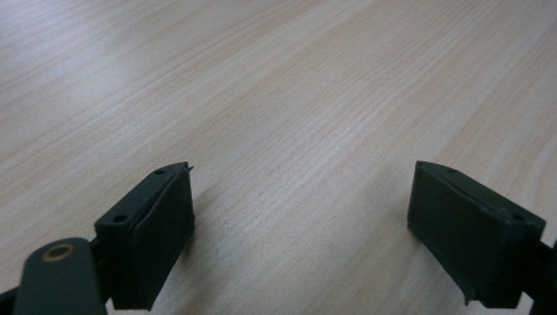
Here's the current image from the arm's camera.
the surface at 438,64 minus the surface at 101,247 depth	8.5 cm.
estimated 3D distance, the surface at 298,143 to the surface at 101,247	8.1 cm.
the surface at 298,143 observed depth	12.2 cm.
distance between the surface at 438,64 and the surface at 117,17	17.7 cm.
farther target (the surface at 352,168, the surface at 241,281)	The surface at 352,168.
the surface at 212,162/the surface at 117,17 closer to camera	The surface at 212,162.
